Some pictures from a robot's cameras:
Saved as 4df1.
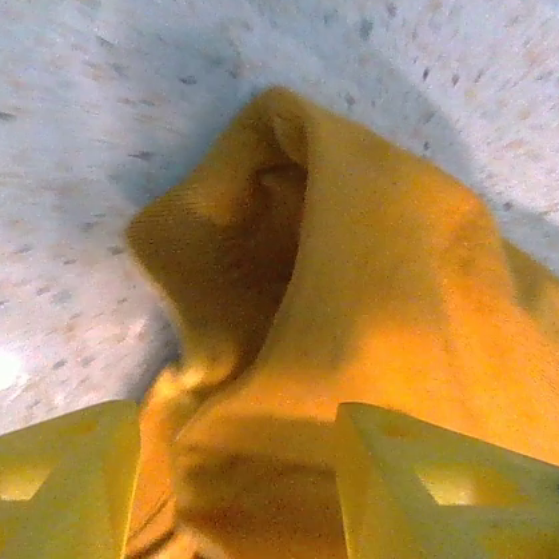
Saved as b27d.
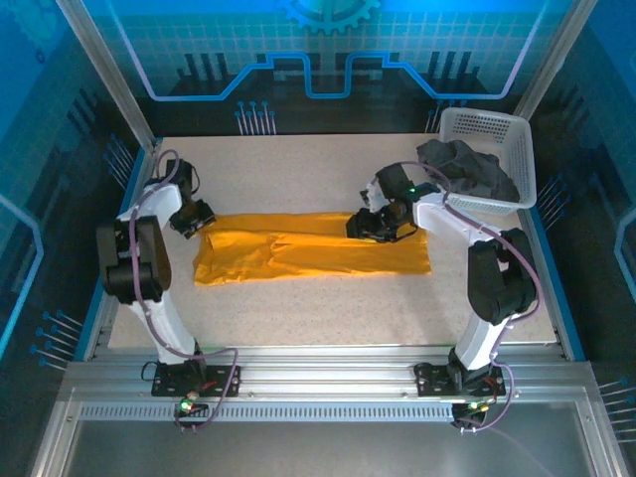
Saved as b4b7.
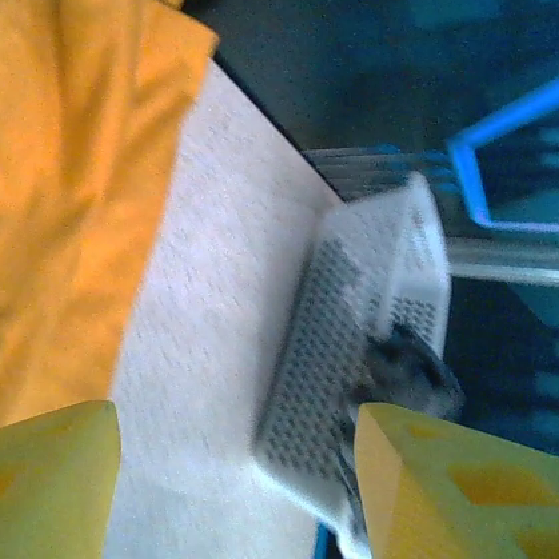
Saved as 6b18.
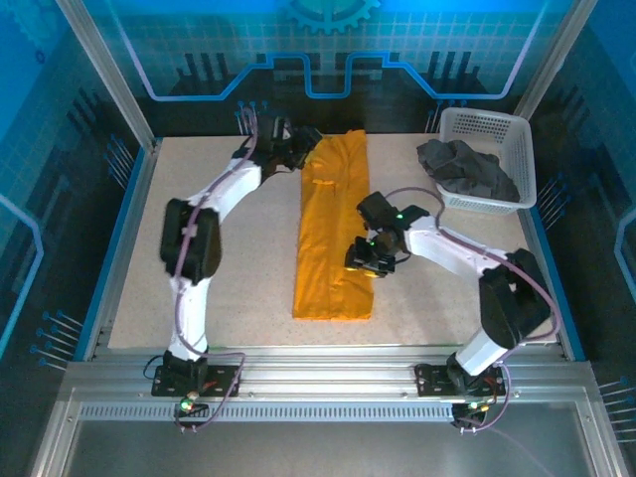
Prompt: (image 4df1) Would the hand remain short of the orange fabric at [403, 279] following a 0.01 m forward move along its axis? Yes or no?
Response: Yes

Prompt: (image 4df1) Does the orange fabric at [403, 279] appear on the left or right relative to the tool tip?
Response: Right

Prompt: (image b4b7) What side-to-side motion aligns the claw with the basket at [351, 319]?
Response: 0.101 m right

